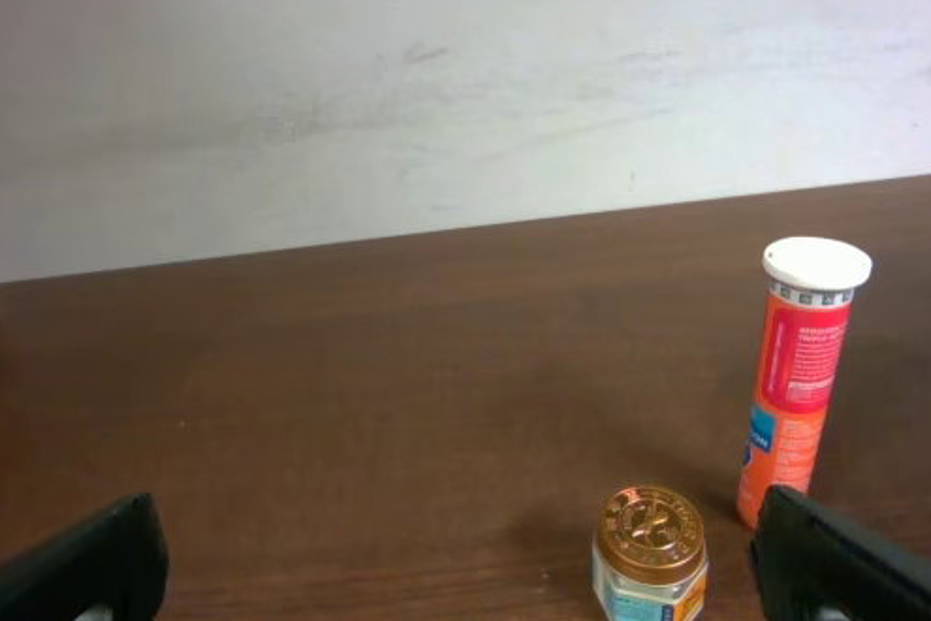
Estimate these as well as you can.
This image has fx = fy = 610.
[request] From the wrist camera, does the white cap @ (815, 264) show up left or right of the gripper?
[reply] The white cap @ (815, 264)? right.
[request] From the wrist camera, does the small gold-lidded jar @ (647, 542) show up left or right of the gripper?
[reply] The small gold-lidded jar @ (647, 542)? right.
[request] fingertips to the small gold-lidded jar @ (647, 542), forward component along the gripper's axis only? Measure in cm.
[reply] Approximately 9.0 cm.
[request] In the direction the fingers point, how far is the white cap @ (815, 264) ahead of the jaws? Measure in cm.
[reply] 13.3 cm or so.
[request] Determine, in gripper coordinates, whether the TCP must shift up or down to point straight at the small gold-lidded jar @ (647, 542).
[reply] Shift down.
